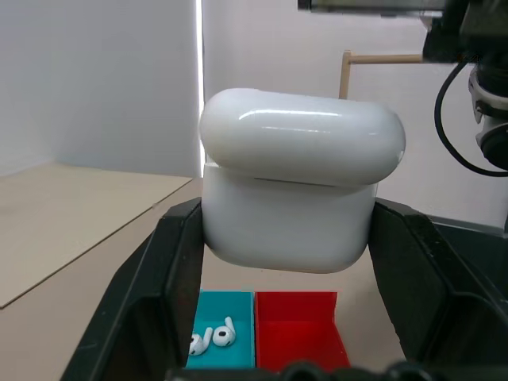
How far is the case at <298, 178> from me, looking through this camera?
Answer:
About 0.078 m.
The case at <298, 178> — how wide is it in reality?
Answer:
About 0.048 m.
